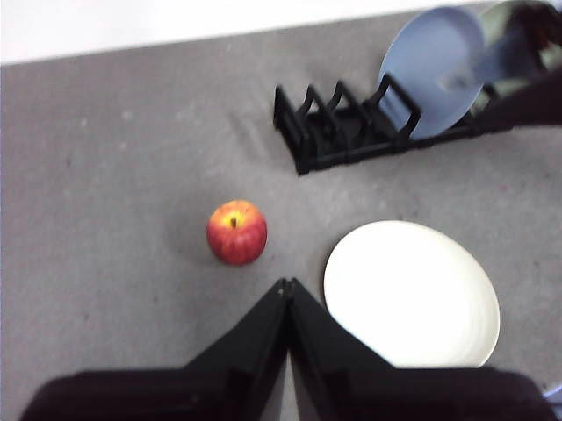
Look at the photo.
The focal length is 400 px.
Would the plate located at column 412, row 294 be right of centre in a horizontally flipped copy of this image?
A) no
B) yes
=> A
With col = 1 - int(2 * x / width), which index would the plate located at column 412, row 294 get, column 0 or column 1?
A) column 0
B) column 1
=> A
